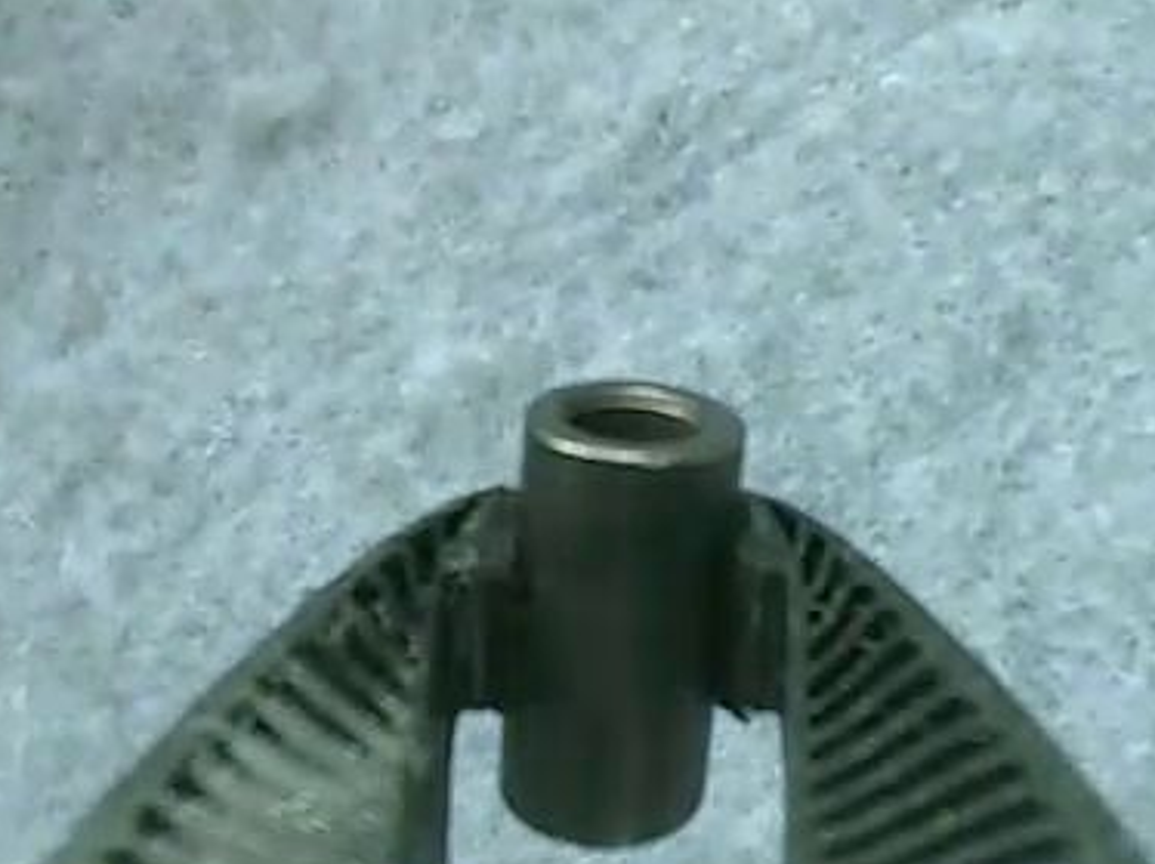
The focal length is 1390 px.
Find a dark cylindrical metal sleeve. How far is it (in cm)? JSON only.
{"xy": [631, 504], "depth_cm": 10.8}
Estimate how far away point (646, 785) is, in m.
0.118
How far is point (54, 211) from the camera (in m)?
0.199
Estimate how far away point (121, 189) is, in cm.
19.7
